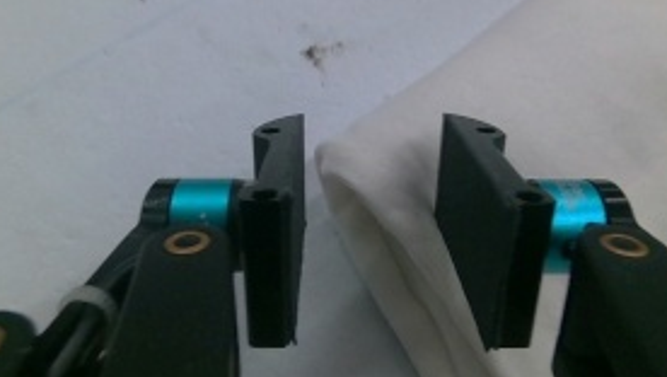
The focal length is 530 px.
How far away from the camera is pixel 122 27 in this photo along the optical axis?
0.505 ft

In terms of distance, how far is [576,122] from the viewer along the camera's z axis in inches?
6.05

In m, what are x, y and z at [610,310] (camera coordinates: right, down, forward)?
(0.032, 0.014, 0.063)

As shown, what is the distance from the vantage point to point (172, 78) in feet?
0.485

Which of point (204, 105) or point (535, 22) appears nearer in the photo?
point (204, 105)

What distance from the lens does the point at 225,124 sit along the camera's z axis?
0.143 m

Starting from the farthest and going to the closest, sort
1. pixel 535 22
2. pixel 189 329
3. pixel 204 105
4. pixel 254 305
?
1. pixel 535 22
2. pixel 204 105
3. pixel 254 305
4. pixel 189 329

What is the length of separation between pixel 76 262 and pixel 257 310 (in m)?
0.063

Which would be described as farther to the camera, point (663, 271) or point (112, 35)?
point (112, 35)

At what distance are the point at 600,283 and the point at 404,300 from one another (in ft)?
0.193

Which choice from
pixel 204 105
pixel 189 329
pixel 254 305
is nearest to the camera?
pixel 189 329

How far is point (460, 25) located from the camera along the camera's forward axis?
16.9 centimetres

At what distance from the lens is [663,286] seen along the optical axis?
2.53 inches

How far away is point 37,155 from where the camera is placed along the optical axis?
5.23 inches

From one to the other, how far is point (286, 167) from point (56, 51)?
103 mm

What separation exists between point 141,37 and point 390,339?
11.1 centimetres

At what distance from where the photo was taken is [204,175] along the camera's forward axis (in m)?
0.136

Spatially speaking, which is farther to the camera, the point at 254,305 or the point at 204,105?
the point at 204,105

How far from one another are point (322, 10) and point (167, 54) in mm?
51

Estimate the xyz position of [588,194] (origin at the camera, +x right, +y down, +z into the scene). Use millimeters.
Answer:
(41, 1, 85)

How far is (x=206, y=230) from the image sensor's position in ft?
0.237

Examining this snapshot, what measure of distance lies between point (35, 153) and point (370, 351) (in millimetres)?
98

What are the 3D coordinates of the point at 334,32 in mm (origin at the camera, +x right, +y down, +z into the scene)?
(0, -49, 162)
